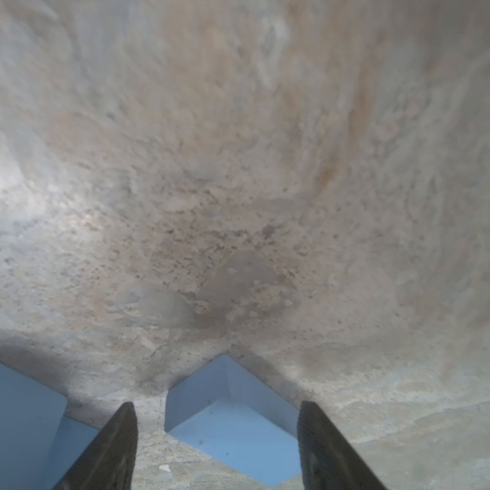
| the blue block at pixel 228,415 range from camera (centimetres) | 9 |
